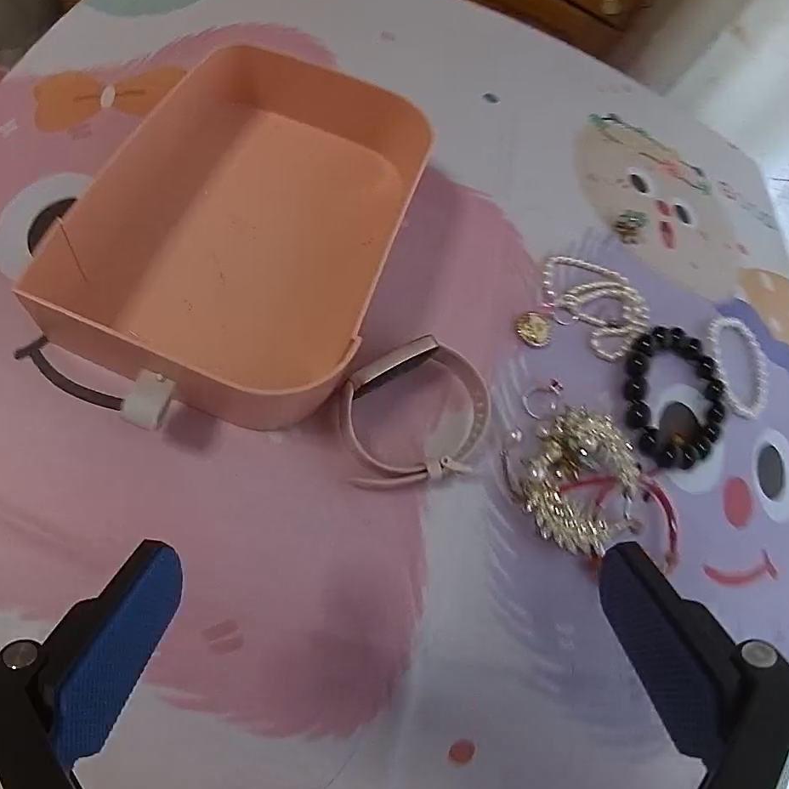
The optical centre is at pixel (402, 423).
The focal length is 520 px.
What is the camera-relative position of the pink watch, in centimeters, with the axes x forward, y left, z up?
Answer: (22.9, -0.7, 1.3)
